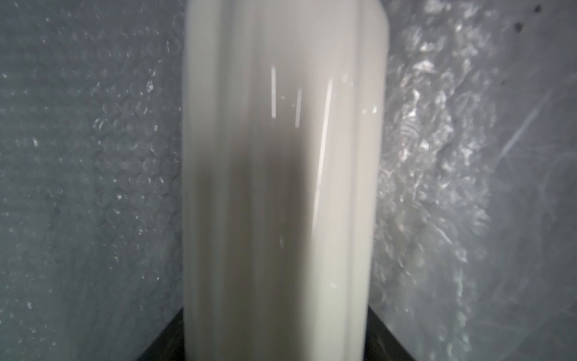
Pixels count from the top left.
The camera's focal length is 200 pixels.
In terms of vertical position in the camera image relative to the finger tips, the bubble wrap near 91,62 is further up.
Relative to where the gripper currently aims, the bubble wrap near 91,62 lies 10.3 cm to the left and 9.3 cm up.
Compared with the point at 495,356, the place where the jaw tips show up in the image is higher.
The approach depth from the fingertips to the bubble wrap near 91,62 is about 6.4 cm.
